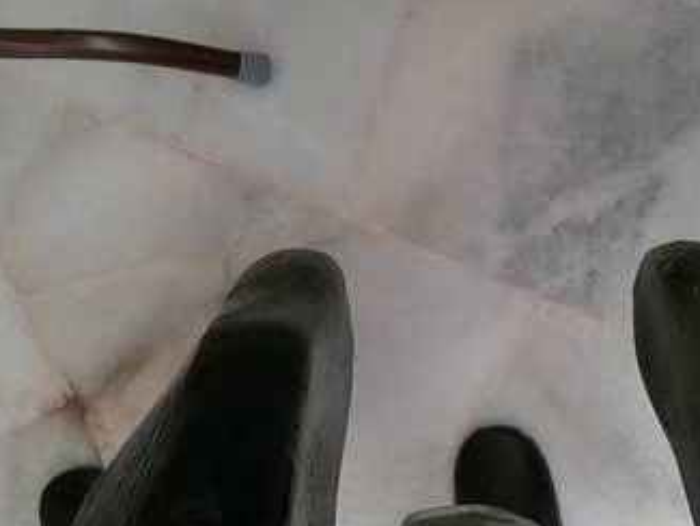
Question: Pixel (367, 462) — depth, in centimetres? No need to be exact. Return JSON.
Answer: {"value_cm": 66}

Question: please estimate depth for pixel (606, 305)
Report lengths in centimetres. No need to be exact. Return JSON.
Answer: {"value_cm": 64}

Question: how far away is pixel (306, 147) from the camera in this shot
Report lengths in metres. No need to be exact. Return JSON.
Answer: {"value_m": 0.70}

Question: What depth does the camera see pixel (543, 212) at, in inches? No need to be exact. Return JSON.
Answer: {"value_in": 26}

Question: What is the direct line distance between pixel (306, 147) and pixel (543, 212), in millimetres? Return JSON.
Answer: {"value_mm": 193}

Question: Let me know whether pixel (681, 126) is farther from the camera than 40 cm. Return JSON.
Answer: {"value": true}

